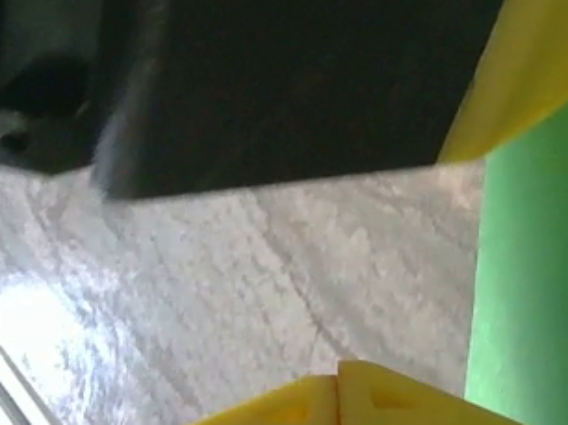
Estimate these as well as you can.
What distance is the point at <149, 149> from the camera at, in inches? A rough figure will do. It's about 3 inches away.
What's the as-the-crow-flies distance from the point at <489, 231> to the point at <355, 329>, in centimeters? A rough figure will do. Looks like 4 centimeters.
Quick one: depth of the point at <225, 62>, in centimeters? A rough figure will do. 6 centimeters or so.
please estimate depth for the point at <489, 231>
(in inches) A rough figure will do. It's about 4 inches away.
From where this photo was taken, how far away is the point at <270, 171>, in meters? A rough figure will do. Its depth is about 0.07 meters.
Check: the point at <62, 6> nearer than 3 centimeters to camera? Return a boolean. False
